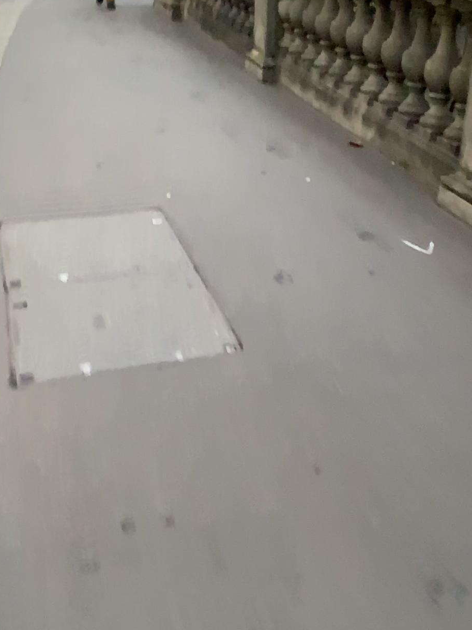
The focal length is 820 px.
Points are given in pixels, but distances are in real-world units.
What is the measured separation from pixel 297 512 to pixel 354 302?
1.14 metres

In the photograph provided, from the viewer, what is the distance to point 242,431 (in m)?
2.30

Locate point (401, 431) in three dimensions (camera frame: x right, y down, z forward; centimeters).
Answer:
(46, 32, 229)

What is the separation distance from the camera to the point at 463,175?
3.79 meters

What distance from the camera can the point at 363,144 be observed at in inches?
184

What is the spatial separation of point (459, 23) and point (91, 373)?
2.52 meters

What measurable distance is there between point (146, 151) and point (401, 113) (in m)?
1.45

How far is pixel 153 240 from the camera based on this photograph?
3.49m

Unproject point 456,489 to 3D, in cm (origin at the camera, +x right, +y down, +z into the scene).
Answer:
(56, 44, 208)

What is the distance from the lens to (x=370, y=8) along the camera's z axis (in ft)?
15.5

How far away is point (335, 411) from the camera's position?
7.80 ft

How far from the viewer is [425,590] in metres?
1.79

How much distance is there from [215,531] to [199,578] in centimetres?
14

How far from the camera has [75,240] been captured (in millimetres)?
3487

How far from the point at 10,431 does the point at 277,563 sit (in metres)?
0.87

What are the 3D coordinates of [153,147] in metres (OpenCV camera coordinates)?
(-0.46, -0.94, 4.58)

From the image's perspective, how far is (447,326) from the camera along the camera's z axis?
9.26ft
